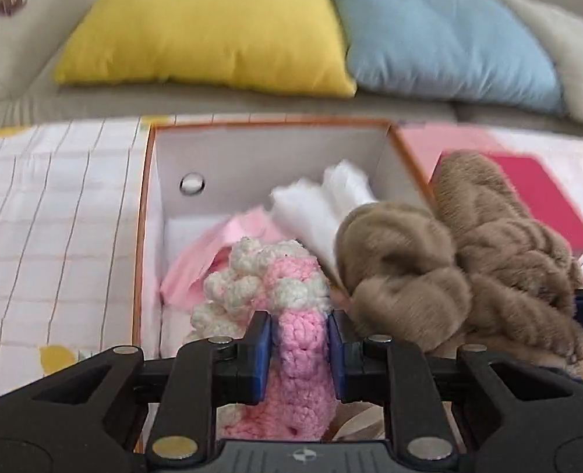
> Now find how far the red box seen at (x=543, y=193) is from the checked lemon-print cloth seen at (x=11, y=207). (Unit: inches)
around 20.7 inches
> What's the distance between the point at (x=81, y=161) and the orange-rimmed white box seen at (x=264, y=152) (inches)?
around 9.2 inches
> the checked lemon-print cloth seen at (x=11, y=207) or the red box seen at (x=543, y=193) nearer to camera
the red box
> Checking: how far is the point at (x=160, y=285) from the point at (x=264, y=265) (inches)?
around 8.1 inches
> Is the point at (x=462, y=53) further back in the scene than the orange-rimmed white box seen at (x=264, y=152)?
yes
